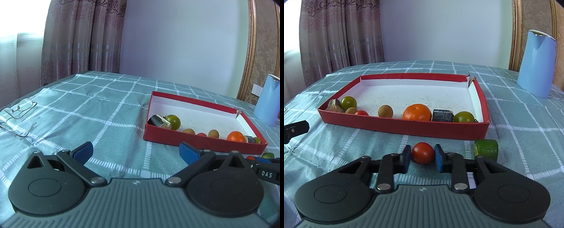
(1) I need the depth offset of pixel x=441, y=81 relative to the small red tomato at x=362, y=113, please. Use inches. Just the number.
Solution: 5.0
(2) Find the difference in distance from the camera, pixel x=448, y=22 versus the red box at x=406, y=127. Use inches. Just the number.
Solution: 26.7
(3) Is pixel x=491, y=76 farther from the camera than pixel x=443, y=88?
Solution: yes
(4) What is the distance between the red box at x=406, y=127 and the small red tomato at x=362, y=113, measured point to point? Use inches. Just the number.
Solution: 3.2
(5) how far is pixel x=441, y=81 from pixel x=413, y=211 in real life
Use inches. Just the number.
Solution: 12.4
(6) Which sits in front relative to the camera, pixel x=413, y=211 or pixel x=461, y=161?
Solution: pixel x=413, y=211
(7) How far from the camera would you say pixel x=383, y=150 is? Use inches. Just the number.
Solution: 6.8
